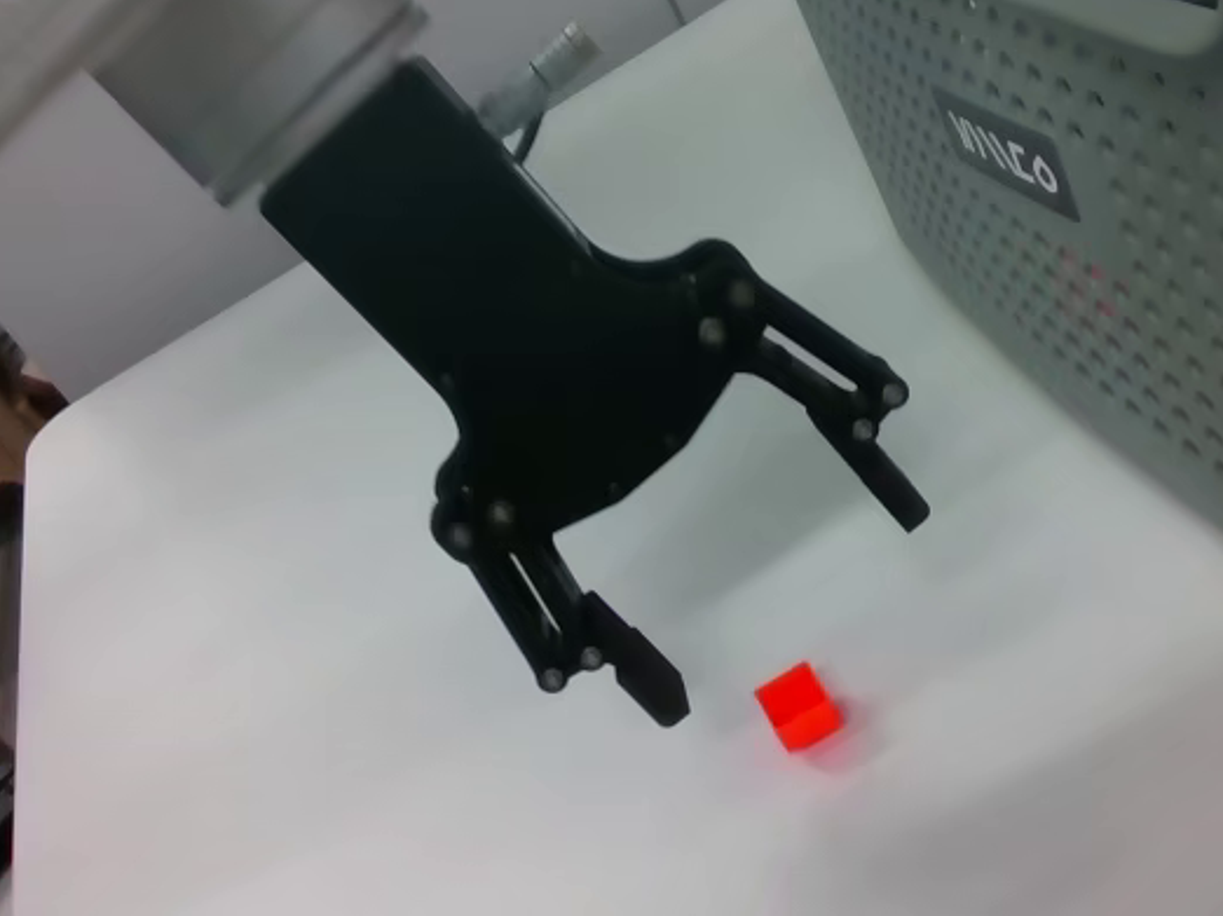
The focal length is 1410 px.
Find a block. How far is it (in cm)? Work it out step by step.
Pixel: (800, 708)
Opposite edges: (781, 676), (821, 744)
Apparent span = sqrt((821 - 781)**2 + (744 - 676)**2) = 79 px
Real span ~ 1.9 cm
Distance from the camera = focal length * real span / apparent span = 1410 * 1.9 / 79 = 33.9 cm
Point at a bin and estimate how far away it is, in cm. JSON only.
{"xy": [1205, 190], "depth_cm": 24.8}
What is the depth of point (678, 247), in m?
0.560
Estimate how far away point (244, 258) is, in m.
0.751
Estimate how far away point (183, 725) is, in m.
0.465
